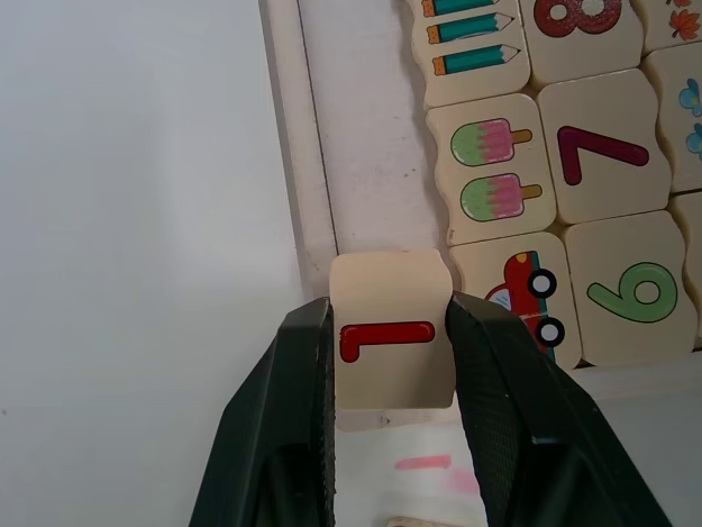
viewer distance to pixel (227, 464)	5.8 cm
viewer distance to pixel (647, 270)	10.9 cm
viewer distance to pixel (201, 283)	12.2 cm
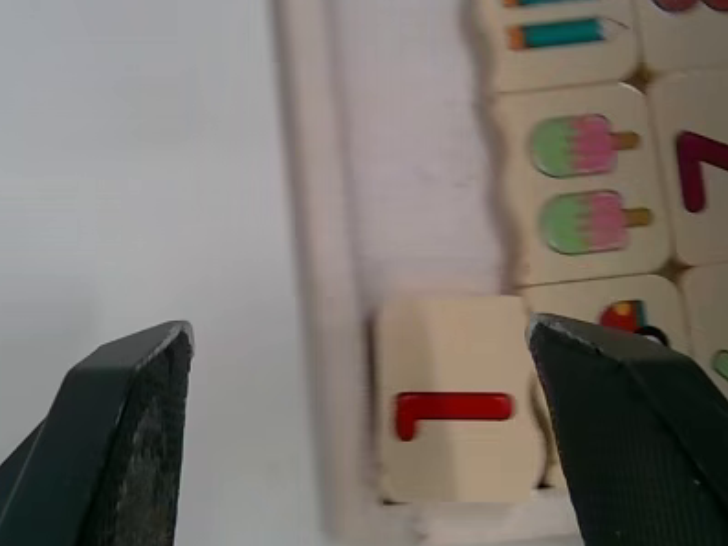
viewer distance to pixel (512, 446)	13.1 cm
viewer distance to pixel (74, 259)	13.4 cm
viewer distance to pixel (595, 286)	13.3 cm
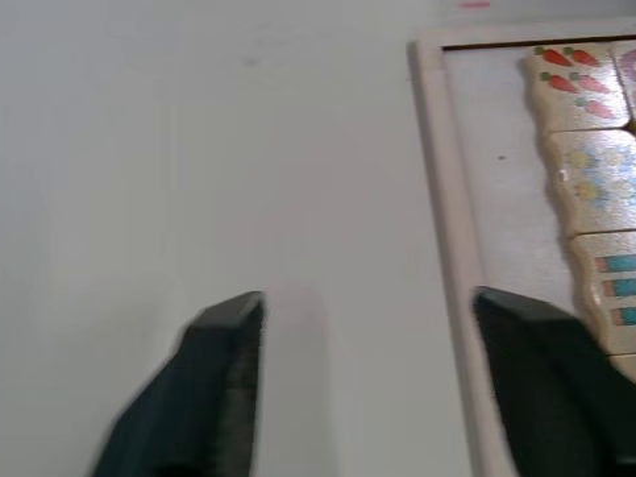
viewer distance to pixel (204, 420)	6.2 cm
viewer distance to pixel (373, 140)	17.7 cm
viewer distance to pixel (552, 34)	19.0 cm
